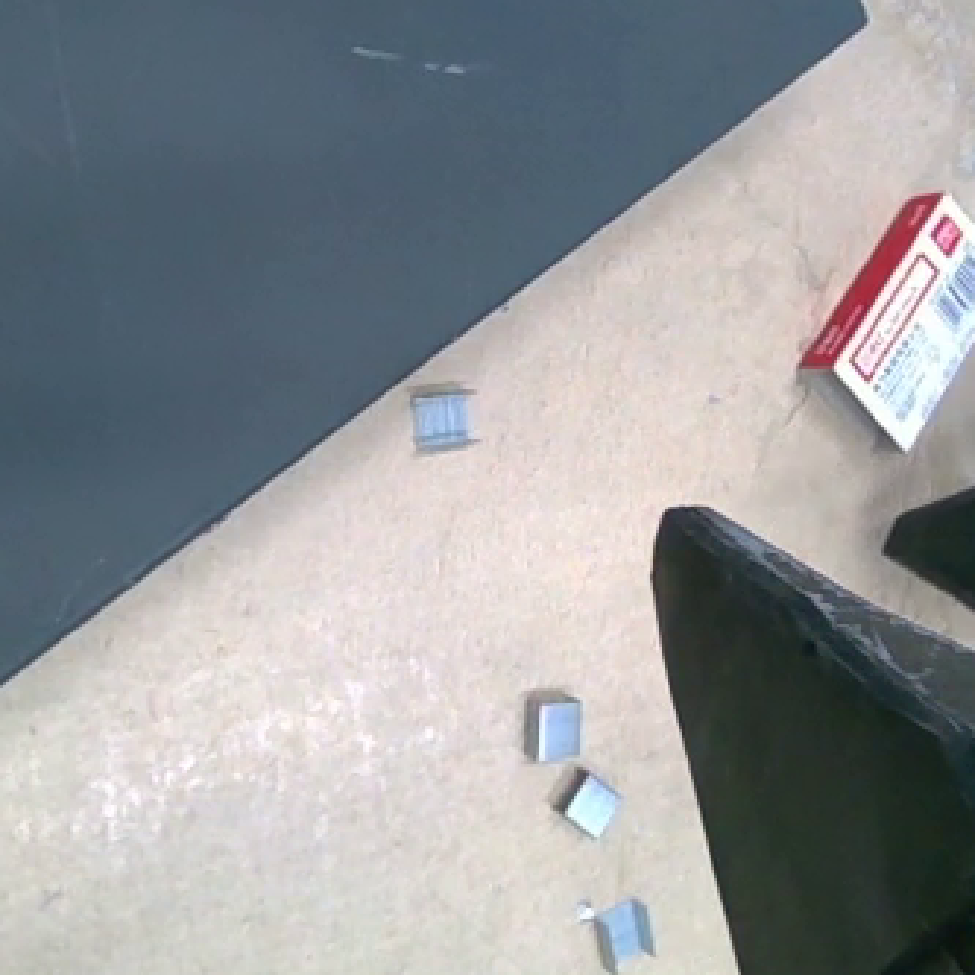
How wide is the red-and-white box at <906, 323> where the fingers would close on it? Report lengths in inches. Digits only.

1.6

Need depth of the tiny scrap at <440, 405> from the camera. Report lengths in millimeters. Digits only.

310

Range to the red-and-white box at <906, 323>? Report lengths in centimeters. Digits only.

35.7

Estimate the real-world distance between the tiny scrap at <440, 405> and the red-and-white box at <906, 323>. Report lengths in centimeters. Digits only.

14.5

